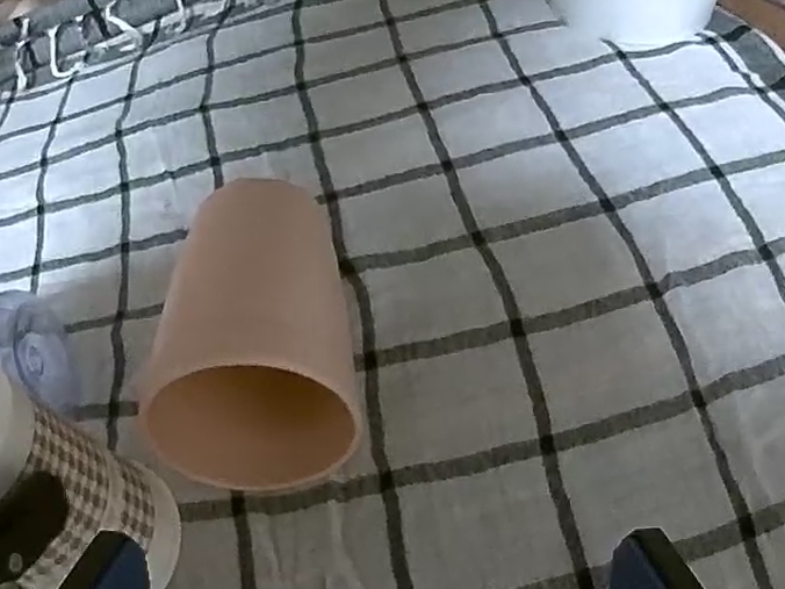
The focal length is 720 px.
[request] Tell me if the plain tan cup at [280, 412] is wider than 6.1 inches. True or false?
[reply] False.
[request] What would a ruler say the plain tan cup at [280, 412] is, lengthwise? Write numbers in words.
[reply] Five inches.
[request] what is distance of the plain tan cup at [280, 412] to the camera
Write numbers in words.
[reply] Eleven inches.
